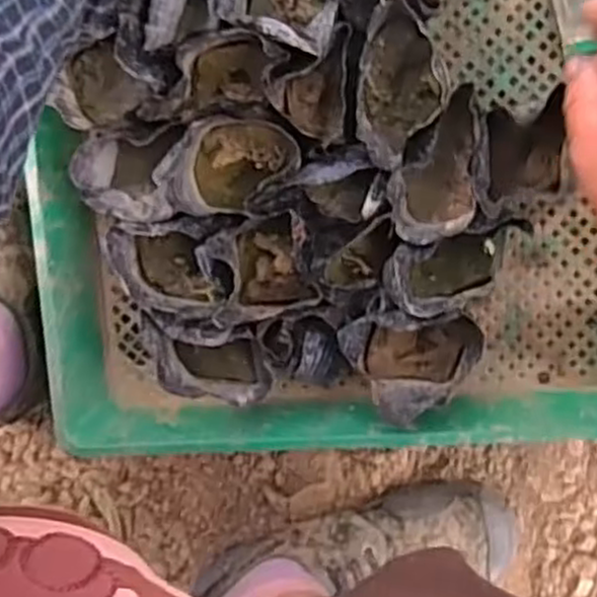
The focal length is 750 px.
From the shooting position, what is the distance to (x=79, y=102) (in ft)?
1.667

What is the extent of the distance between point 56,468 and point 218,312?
10.03 inches

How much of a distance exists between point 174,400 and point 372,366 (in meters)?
0.156

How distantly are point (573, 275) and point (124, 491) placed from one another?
39.8cm

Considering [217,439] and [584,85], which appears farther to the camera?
[217,439]

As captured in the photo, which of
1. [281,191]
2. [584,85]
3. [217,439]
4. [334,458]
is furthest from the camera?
[334,458]

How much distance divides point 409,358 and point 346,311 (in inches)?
2.25

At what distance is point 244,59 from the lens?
0.489 m

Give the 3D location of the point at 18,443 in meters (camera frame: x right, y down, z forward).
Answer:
(-0.221, 0.112, 0.660)

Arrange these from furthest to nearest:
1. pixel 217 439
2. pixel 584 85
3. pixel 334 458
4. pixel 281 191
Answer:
pixel 334 458, pixel 217 439, pixel 281 191, pixel 584 85

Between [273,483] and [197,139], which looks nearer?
[197,139]

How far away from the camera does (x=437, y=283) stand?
1.596ft

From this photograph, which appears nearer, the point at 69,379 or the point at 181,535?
the point at 69,379

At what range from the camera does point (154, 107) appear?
48.1 centimetres

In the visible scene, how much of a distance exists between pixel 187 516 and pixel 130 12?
0.396 metres

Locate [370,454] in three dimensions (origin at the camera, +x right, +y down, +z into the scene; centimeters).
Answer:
(5.7, 11.9, 60.1)

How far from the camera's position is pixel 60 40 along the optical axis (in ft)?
1.073

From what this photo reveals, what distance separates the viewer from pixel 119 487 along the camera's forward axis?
0.658 m

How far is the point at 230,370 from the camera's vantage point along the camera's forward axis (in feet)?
1.716

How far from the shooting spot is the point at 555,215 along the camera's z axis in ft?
1.619

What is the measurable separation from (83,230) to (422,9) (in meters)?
0.281

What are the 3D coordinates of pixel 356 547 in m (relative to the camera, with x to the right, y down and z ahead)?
(0.044, 0.178, 0.572)

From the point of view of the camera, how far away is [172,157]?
474 millimetres
